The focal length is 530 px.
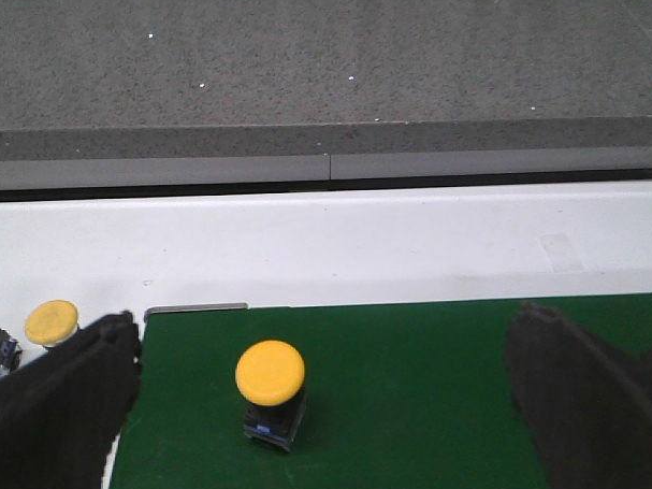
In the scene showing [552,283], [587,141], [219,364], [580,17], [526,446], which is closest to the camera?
[526,446]

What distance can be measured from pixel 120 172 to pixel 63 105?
8.4 cm

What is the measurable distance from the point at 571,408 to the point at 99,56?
0.632m

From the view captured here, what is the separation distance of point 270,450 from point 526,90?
42.7cm

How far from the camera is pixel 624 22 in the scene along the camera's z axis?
63.5 cm

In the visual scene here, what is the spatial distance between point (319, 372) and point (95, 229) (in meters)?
0.313

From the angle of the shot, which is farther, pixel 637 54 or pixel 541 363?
pixel 637 54

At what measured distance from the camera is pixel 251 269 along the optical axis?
1.690 feet

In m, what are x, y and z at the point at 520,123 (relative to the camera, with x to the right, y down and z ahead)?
(0.190, -0.119, 0.515)

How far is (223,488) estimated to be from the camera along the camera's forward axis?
32.7 cm

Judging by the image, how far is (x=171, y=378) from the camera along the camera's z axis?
0.373 metres

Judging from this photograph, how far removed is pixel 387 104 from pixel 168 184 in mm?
253

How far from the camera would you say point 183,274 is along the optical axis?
512 mm

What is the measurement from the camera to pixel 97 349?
85mm

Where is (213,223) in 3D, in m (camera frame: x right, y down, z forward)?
(-0.119, -0.023, 0.555)

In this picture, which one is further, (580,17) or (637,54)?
(580,17)

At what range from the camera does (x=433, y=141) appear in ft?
1.734

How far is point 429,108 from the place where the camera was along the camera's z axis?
0.523 metres

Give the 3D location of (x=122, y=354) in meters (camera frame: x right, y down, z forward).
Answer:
(-0.035, 0.019, 0.092)

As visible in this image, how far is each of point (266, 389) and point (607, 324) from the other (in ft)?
0.863

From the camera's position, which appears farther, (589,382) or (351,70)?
(351,70)

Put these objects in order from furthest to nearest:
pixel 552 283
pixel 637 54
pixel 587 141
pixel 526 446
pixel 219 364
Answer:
pixel 637 54 → pixel 587 141 → pixel 552 283 → pixel 219 364 → pixel 526 446

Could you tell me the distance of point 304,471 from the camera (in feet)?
1.091
